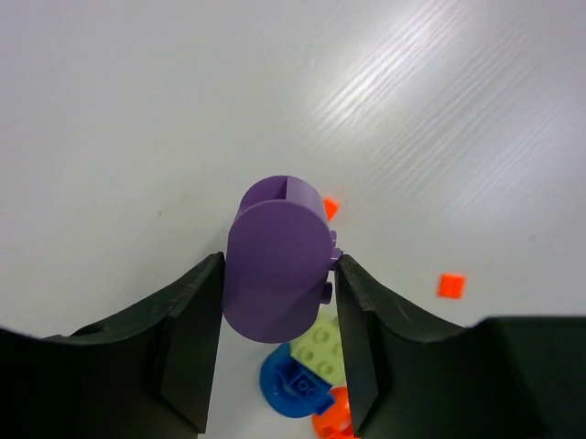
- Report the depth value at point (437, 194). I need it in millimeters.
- 242 millimeters.
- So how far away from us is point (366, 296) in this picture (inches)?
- 3.8 inches.
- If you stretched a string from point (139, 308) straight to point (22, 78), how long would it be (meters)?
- 0.219 meters.
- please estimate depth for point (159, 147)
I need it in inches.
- 9.1 inches.
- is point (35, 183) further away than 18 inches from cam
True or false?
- False.
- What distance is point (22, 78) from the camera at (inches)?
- 8.8 inches.
